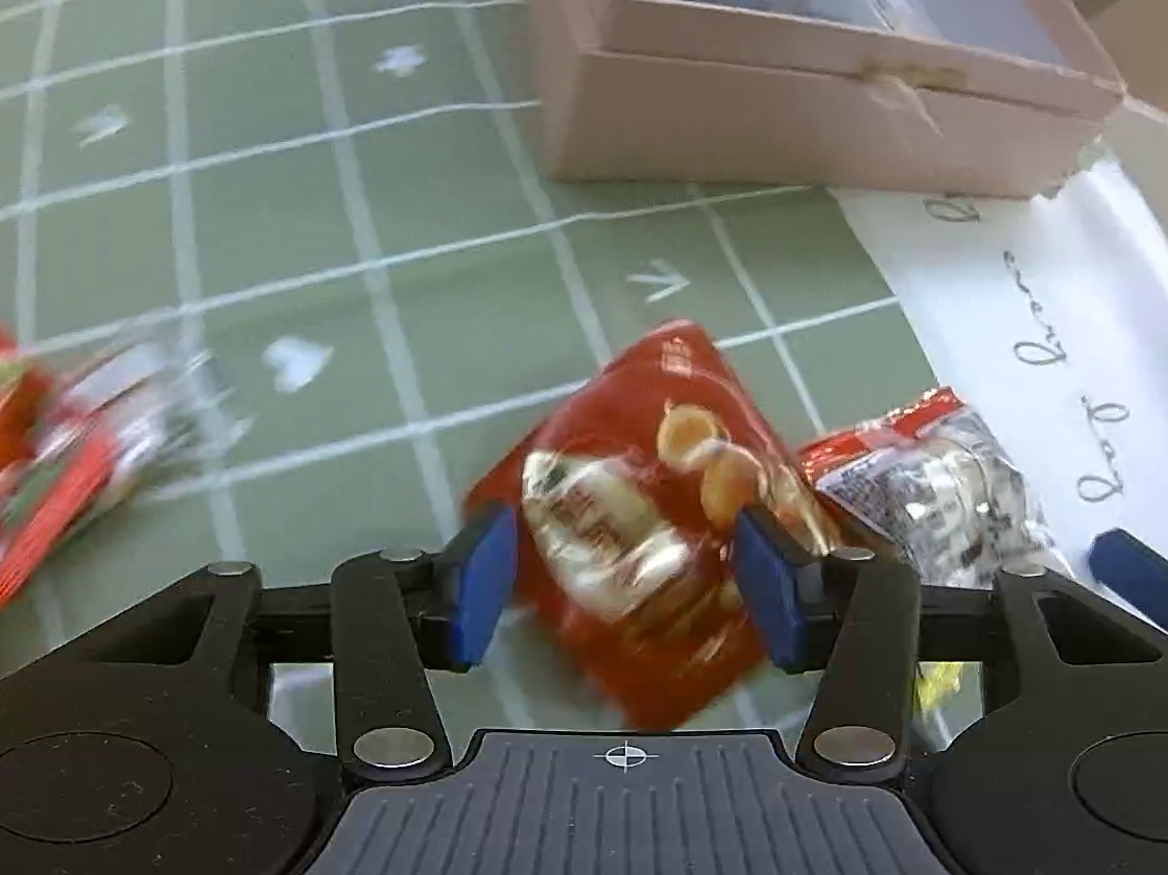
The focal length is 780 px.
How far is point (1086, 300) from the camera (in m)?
0.267
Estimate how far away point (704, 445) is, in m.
0.151
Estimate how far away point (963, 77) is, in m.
0.215
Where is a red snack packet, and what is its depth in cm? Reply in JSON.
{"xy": [628, 488], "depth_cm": 14.7}
